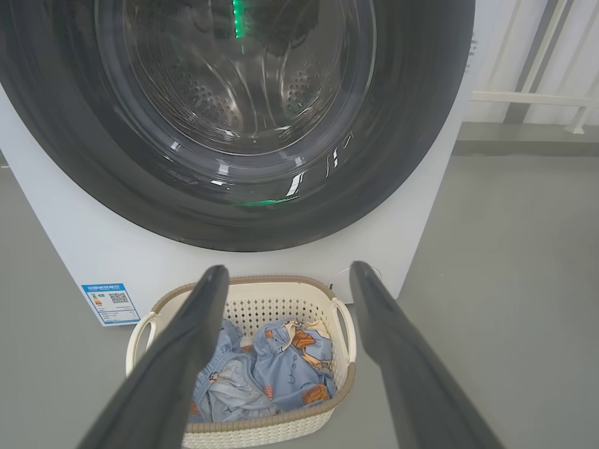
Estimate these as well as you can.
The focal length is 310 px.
**What's the as-the-crow-flies distance from the basket at pixel (266, 431) to the clothes at pixel (285, 368)? Answer in inches.**
4.5 in.

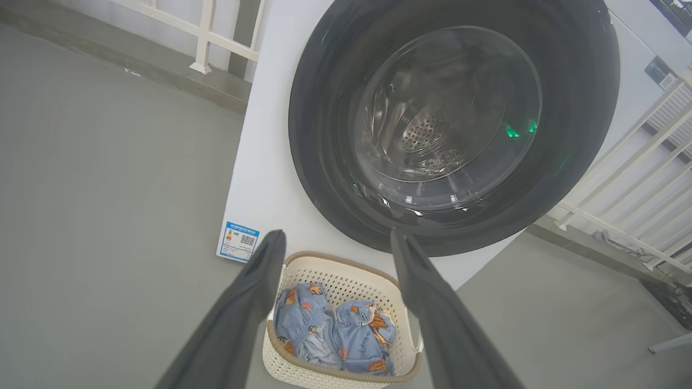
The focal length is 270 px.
**What's the as-the-crow-flies distance from the point at (180, 156) to the white railing at pixel (204, 32)? Answer in inches.**
20.7 in.

